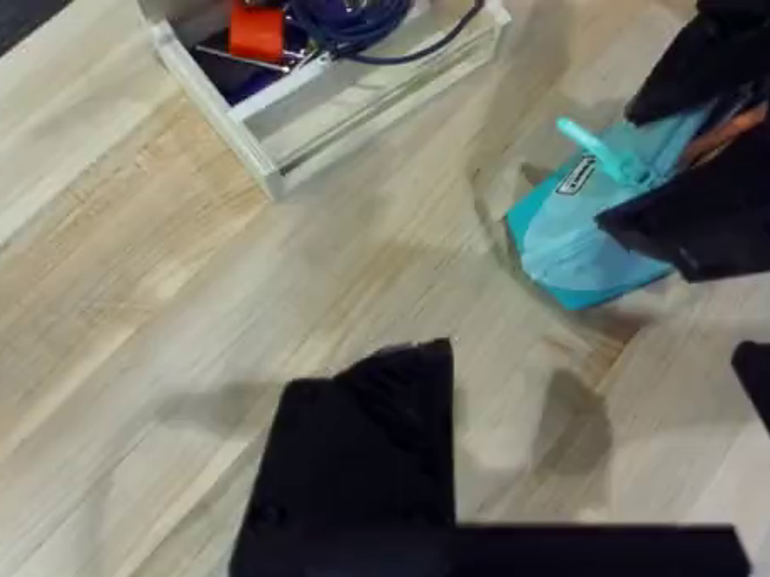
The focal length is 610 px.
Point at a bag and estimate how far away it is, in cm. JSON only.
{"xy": [583, 253], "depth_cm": 33.5}
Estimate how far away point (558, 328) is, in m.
0.388
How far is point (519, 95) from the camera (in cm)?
41.7
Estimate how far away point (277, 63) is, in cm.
36.2
